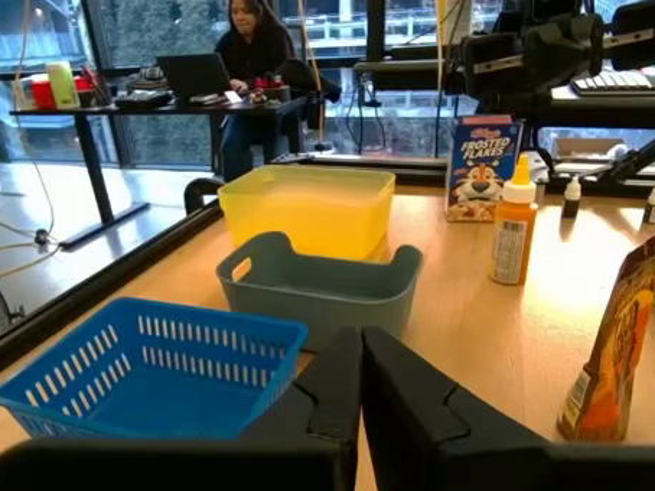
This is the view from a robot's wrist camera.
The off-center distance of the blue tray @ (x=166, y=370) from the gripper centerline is 12 cm to the left.
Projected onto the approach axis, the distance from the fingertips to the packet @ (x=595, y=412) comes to 12 cm.
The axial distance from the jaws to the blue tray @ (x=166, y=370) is 20 cm.
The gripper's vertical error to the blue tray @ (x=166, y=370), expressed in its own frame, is 14 cm down.
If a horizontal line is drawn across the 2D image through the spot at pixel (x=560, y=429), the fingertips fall above it.
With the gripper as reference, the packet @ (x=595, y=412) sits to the right.
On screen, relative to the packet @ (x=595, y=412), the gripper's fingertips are higher.
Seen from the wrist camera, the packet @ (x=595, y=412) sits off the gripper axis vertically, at 11 cm down.
